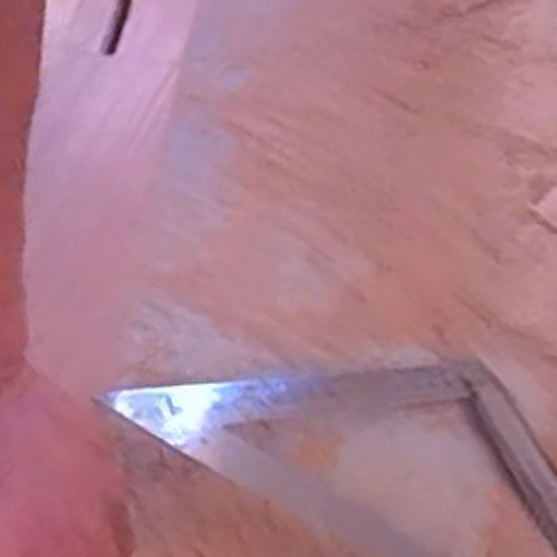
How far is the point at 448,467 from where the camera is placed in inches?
19.62

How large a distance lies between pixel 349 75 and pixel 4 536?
1.458ft

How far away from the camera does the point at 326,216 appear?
60.6 centimetres

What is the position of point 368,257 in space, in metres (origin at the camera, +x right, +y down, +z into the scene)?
(0.054, -0.013, 0.586)

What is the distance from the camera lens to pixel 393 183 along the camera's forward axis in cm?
62.8

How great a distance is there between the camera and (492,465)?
497 mm

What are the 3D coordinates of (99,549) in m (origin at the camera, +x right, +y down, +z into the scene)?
(-0.064, 0.097, 0.369)

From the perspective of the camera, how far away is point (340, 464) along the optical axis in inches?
19.61

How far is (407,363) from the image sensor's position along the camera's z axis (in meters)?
0.533

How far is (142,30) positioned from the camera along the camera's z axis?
57.8 cm

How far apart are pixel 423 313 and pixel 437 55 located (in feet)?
0.799

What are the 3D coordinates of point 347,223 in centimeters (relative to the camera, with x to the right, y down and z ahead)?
(4.2, -3.4, 60.4)

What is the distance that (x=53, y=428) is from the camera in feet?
1.233

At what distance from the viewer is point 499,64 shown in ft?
2.344
